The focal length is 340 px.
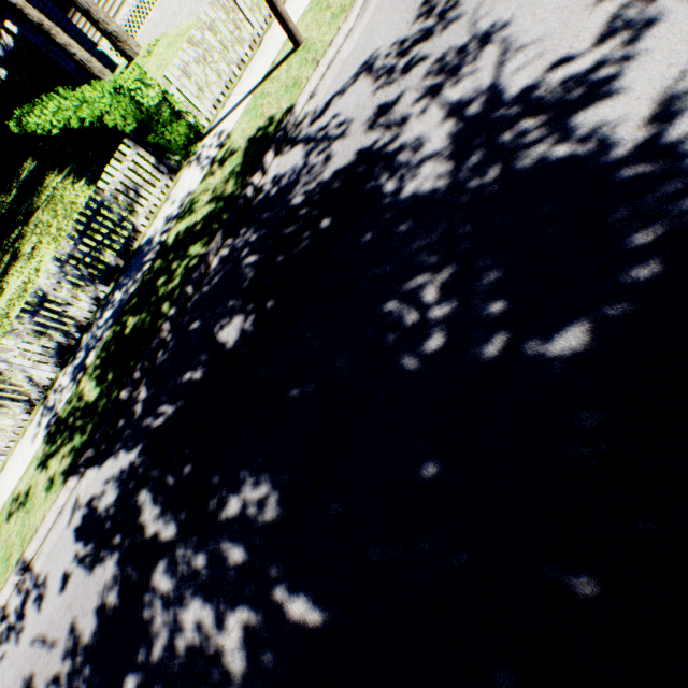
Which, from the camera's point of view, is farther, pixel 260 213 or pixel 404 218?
pixel 260 213

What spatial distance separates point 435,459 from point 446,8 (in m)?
6.49

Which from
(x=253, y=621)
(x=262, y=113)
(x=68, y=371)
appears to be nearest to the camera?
(x=253, y=621)

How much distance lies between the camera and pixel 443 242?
3.80 metres

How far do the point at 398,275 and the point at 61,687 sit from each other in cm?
713

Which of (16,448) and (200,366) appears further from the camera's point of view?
(16,448)

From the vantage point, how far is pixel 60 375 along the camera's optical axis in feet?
27.1

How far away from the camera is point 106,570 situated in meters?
5.04

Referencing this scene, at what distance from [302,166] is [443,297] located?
3838 millimetres

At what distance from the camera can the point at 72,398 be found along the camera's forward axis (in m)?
7.46

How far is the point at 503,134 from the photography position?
12.6ft

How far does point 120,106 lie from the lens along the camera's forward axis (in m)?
7.25

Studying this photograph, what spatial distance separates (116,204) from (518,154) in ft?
27.8

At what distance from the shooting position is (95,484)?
19.7 feet

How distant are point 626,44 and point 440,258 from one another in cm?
272

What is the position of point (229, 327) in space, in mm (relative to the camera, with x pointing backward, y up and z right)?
(-5430, 263, -1807)

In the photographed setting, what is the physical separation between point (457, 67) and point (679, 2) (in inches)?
86.6

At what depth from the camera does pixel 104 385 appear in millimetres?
6836

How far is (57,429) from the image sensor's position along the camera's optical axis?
289 inches

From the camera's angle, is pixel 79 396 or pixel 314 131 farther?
pixel 79 396

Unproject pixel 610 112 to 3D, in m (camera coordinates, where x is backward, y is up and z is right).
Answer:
(-3.28, 2.21, 2.54)

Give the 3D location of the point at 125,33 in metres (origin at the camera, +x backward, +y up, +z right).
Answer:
(-16.64, 15.00, -10.58)

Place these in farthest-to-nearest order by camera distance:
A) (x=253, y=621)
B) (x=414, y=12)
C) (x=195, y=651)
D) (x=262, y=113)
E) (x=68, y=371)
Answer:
1. (x=68, y=371)
2. (x=262, y=113)
3. (x=414, y=12)
4. (x=195, y=651)
5. (x=253, y=621)
